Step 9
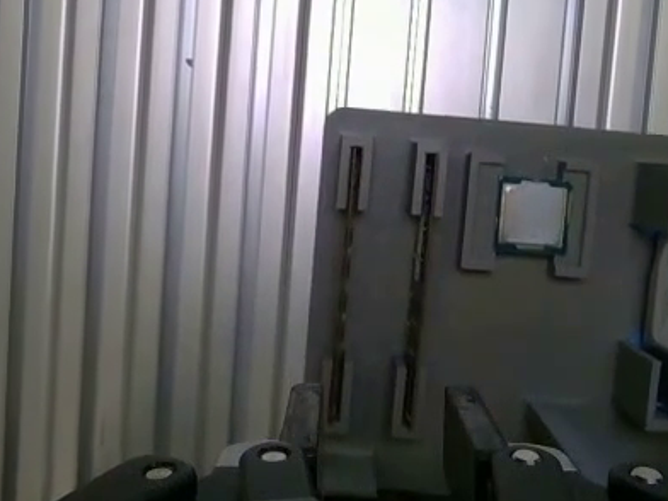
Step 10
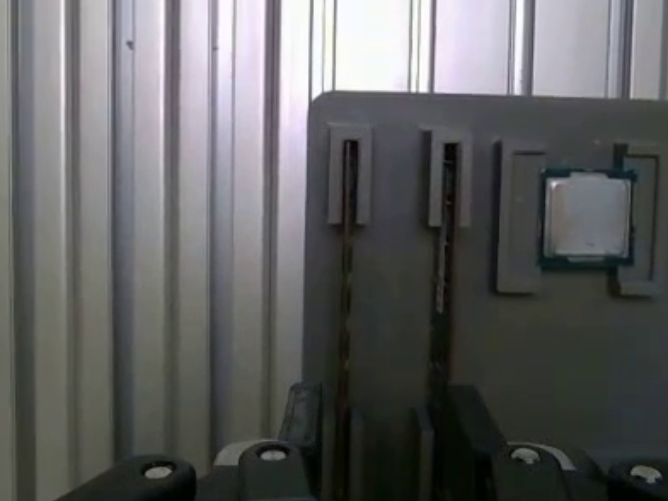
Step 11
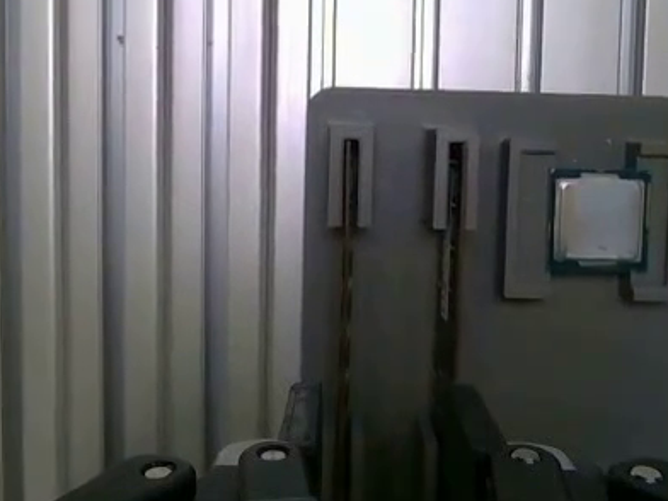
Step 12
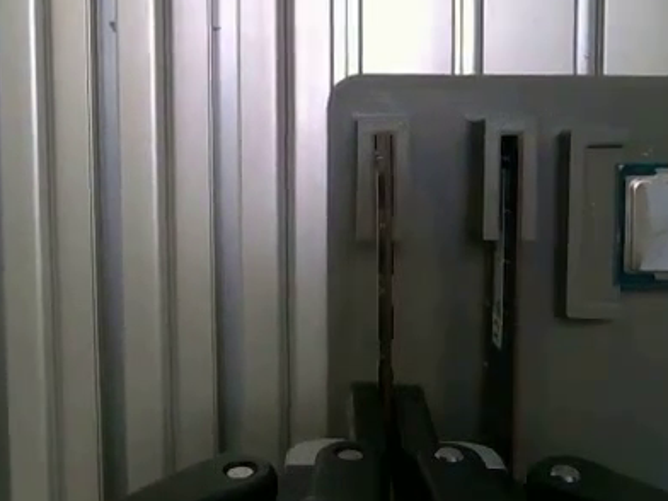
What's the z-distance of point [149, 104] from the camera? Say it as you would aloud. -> Two hundred fifteen millimetres
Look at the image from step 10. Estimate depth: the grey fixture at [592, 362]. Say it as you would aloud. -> Two hundred sixty-eight millimetres
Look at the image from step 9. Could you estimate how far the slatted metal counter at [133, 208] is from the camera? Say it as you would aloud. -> Three hundred forty-seven millimetres
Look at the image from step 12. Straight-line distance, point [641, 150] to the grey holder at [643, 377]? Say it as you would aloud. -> Seventy-two millimetres
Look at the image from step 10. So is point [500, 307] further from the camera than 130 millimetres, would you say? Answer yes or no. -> Yes
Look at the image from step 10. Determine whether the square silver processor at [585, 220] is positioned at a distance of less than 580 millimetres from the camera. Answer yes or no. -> Yes
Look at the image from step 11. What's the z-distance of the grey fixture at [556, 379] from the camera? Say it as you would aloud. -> Two hundred fifty-seven millimetres
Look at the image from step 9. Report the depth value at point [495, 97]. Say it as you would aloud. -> Three hundred thirty-eight millimetres
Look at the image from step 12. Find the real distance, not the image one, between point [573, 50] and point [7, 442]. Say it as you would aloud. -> Two hundred twenty-eight millimetres
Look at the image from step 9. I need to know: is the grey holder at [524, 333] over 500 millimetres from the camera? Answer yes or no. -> No
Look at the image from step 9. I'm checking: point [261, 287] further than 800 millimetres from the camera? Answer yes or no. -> No
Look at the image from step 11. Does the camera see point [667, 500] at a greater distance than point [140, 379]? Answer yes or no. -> No
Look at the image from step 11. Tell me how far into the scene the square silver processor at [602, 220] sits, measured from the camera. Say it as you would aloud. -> Two hundred thirty-seven millimetres
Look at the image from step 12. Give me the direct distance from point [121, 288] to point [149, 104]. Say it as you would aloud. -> Sixty-one millimetres
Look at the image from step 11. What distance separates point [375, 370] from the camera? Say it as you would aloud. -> Two hundred fifty-seven millimetres
